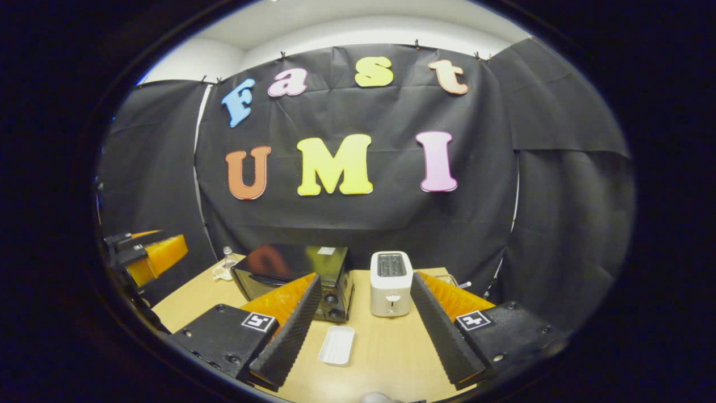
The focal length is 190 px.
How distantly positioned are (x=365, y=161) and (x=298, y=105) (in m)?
0.49

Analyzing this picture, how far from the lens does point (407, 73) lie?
67.3cm

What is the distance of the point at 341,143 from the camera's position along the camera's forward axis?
77.2 centimetres

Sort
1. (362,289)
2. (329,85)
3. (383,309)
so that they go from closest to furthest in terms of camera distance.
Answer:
(383,309) → (362,289) → (329,85)

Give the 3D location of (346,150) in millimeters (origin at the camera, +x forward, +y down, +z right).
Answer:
(775, -258, -52)

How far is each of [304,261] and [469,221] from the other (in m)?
0.72

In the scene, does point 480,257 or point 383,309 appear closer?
point 383,309

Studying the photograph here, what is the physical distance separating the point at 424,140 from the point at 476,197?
0.38 m

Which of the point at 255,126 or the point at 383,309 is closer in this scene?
the point at 383,309

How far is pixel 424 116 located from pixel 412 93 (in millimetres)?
149

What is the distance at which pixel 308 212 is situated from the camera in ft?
2.73

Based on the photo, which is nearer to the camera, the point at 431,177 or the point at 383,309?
the point at 383,309

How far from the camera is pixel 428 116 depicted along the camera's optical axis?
0.70 metres

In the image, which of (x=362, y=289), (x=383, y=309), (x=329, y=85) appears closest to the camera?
(x=383, y=309)

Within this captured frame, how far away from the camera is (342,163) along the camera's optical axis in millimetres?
785

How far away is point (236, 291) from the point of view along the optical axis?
52.5 centimetres

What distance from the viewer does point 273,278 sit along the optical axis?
39.7 centimetres

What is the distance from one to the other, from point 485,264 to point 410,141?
2.644ft

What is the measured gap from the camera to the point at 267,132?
0.79 m

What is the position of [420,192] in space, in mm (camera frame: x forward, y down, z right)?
(743, -46, 268)

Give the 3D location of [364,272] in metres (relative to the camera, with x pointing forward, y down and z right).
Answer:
(0.729, 0.348, 0.028)

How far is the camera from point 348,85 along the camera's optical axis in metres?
0.72

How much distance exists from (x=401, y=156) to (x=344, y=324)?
74.6cm
